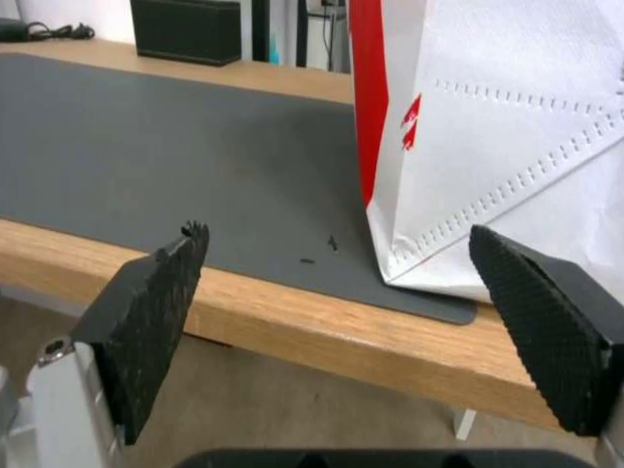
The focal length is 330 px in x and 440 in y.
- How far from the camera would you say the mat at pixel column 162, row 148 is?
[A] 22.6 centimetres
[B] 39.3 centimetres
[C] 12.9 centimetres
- [B] 39.3 centimetres
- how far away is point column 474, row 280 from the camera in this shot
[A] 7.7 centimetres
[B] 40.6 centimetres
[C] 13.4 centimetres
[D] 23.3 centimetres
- [D] 23.3 centimetres
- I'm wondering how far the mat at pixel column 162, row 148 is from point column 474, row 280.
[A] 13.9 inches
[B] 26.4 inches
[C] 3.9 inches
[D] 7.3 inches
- [A] 13.9 inches
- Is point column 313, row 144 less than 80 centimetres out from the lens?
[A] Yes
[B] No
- [A] Yes
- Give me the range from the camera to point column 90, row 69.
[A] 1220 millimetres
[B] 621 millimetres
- [B] 621 millimetres
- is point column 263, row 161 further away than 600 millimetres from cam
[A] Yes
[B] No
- [B] No
